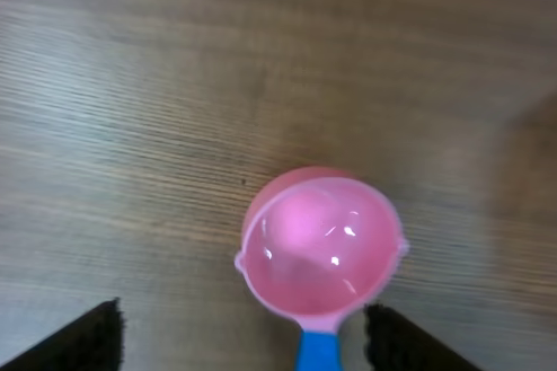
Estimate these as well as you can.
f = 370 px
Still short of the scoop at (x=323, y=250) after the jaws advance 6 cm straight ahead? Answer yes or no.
yes
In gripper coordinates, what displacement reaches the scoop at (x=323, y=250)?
It's 41 mm right, 49 mm down and 103 mm forward in the gripper's frame.
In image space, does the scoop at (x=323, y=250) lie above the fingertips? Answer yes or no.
Yes.
